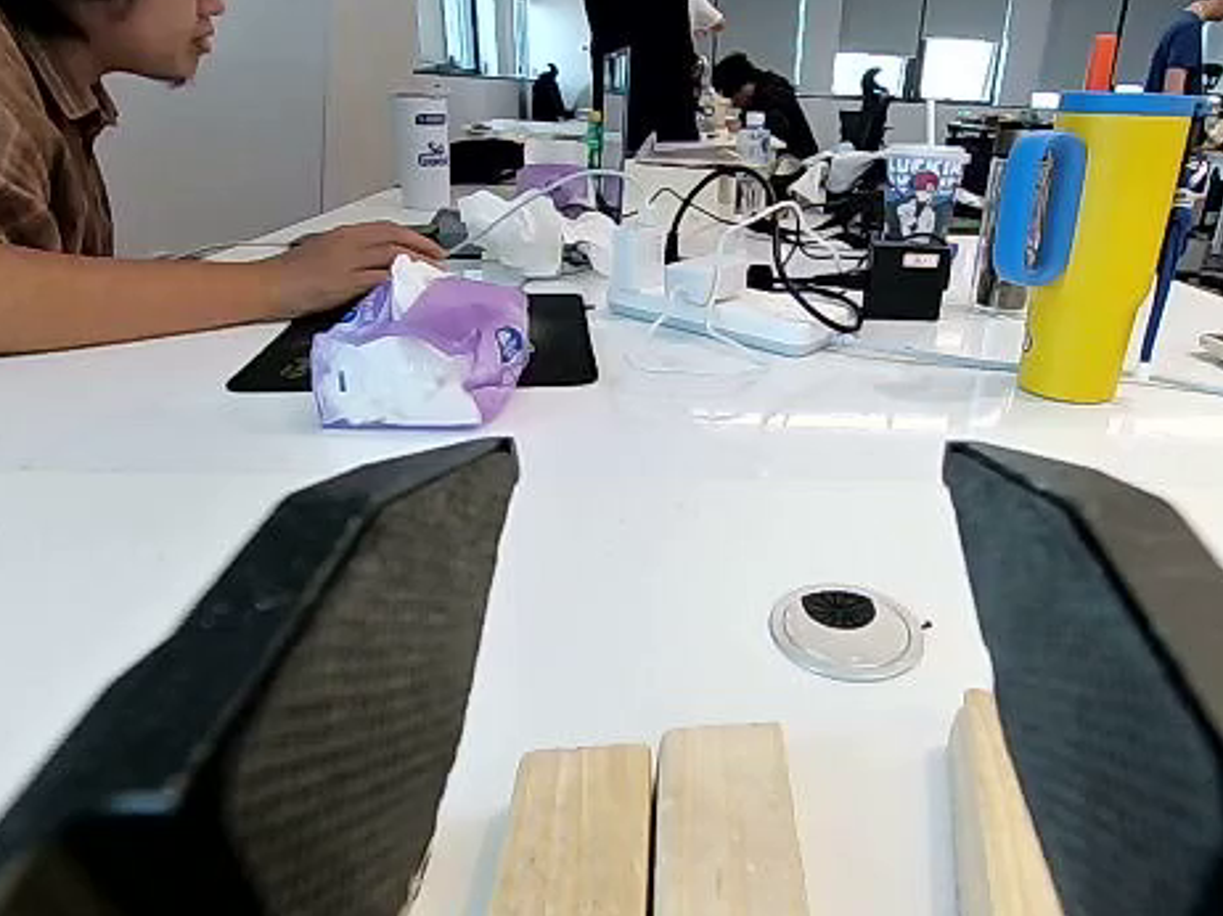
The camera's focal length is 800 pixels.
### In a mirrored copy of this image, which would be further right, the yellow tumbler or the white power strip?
the white power strip

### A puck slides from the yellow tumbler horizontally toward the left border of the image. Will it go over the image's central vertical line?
yes

